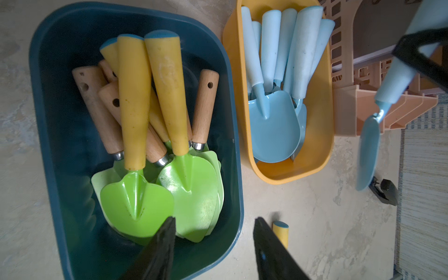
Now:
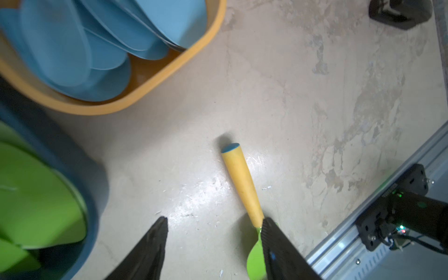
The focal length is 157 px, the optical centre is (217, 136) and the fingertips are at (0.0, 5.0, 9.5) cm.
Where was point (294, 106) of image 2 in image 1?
[317, 216]
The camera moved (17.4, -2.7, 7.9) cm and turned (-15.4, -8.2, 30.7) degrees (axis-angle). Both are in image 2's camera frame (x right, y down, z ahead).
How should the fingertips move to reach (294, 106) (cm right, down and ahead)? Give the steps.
Match in image 1: (317, 216)
Lens distortion: small
Corrected for the turn = (317, 216) rotated by (15.4, 8.2, -30.7) degrees = (363, 106)
Shift in x = 363 - 294 = 69 px
Pixels from centre = 363 - 217 = 146 px
Depth = (focal length * move right - pixels from centre * move ahead) / shift = (157 * 17.4 - 146 * 7.9) / 69 = (2731.8 - 1153.4) / 69 = 1578.4 / 69 = 22.9 cm
Right of the camera ≈ 11.3 cm
Down from the camera ≈ -4.0 cm
From the fingertips = (right, down, depth) - fingertips = (11.3, -4.0, 22.9) - (0.0, 5.0, 9.5) = (11.3, -9.0, 13.4) cm
Between the fingers? no
